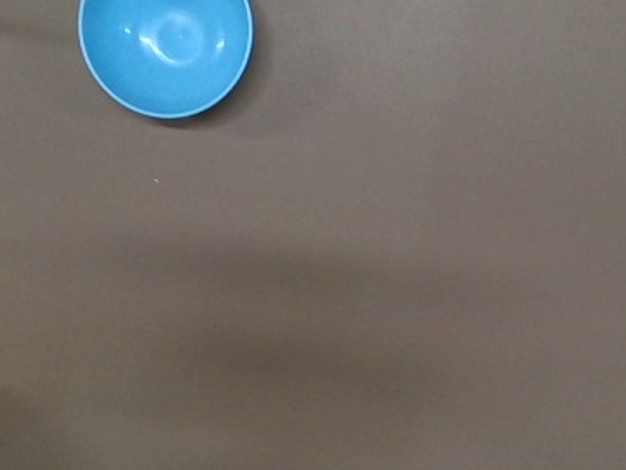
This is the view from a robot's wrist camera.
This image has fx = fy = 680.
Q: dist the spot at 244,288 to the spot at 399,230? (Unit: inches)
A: 5.8 inches
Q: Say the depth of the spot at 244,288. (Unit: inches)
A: 23.8 inches
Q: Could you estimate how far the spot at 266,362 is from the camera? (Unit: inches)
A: 24.3 inches
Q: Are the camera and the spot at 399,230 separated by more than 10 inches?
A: yes
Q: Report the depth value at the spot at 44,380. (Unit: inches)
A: 24.7 inches
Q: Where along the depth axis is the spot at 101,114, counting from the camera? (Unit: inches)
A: 22.9 inches
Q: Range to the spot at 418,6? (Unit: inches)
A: 21.8 inches
